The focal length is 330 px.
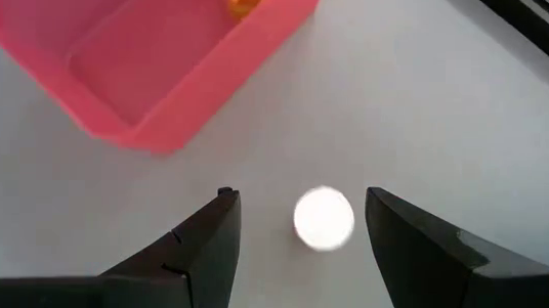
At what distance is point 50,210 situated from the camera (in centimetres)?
20.8

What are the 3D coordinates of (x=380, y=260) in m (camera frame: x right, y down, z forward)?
(0.031, 0.031, 0.095)

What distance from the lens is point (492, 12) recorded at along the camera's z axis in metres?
0.23

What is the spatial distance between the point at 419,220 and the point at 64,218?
21.0 centimetres

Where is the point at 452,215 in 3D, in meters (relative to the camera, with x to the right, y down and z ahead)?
(0.106, 0.037, 0.196)

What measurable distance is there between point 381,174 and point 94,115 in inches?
6.65

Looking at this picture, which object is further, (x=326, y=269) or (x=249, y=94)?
(x=249, y=94)

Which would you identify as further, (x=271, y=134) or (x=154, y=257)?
(x=271, y=134)

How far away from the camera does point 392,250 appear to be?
0.09 meters

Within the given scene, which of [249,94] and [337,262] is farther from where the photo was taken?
[249,94]

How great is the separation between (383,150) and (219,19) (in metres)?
0.15

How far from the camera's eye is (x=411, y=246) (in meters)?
0.08

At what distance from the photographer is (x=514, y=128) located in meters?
0.21

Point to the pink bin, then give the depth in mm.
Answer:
(149, 59), 230 mm

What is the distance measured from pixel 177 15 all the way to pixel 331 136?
140 millimetres

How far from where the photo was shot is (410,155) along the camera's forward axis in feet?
0.68

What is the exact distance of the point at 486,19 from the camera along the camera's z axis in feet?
0.75

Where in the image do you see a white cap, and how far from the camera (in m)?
(324, 218), 0.145 m

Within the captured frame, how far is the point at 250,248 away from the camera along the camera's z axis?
197mm
